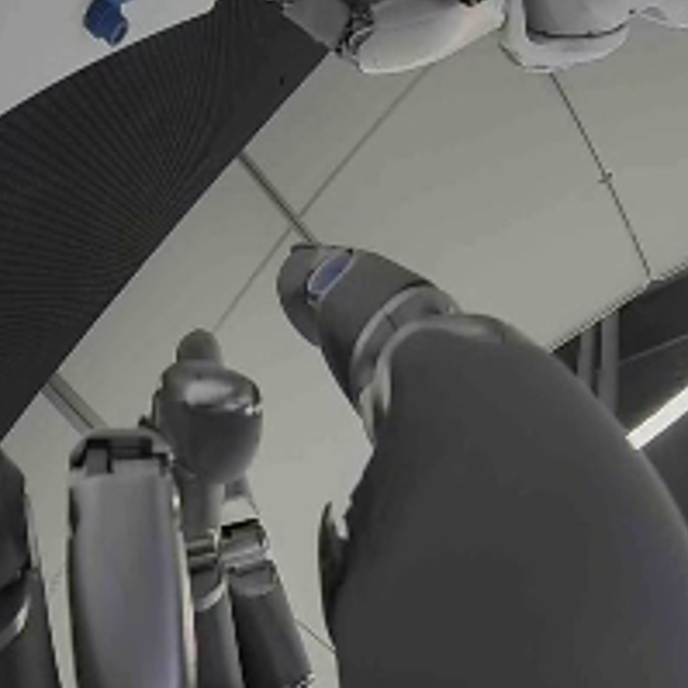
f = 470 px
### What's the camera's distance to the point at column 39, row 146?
That's 28.6 cm.

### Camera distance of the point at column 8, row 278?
Roughly 36.2 cm.

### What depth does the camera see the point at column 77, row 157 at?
Approximately 35.1 cm.

